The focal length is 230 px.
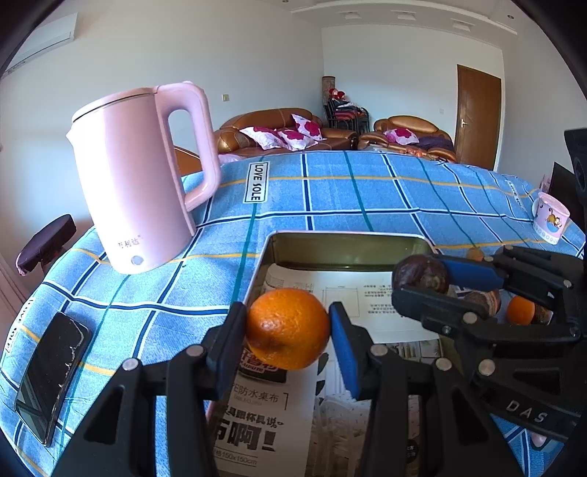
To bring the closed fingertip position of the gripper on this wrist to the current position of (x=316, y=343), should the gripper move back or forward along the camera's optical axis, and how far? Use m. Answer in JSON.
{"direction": "back", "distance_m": 0.029}

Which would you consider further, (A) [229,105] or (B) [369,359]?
(A) [229,105]

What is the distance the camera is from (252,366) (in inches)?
5.49

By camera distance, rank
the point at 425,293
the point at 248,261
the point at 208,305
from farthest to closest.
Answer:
1. the point at 248,261
2. the point at 208,305
3. the point at 425,293

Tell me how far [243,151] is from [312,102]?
92.75 inches

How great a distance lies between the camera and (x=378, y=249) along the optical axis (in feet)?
0.650

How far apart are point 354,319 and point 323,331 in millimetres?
80

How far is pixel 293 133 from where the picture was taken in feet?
7.764

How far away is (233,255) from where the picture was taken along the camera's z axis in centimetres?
25.2

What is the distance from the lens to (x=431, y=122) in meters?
2.833

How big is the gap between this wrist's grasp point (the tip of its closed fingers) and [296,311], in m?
0.028

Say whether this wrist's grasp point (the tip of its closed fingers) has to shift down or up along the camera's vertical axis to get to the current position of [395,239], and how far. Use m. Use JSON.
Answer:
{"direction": "up", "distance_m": 0.045}

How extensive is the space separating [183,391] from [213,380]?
0.014m

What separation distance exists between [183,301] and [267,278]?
0.086 m

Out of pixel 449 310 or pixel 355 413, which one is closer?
pixel 449 310

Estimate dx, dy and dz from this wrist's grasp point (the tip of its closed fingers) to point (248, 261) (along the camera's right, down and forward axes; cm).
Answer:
(-4.2, -2.4, 11.3)

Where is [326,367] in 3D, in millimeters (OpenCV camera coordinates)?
(28, 82, 141)

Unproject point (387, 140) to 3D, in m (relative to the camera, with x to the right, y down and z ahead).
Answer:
(1.463, -1.603, 2.734)

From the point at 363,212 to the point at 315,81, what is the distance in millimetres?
4289

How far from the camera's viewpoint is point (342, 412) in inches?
4.46

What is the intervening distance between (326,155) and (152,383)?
0.403 meters

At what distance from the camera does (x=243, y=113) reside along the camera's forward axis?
7.948ft

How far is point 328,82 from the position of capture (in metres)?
3.408

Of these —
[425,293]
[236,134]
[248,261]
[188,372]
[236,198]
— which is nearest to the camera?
[188,372]

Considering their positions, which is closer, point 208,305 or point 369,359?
point 369,359

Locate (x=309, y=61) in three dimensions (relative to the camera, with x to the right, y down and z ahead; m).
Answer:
(0.401, -3.380, 2.938)

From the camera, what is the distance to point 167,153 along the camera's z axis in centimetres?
22.1
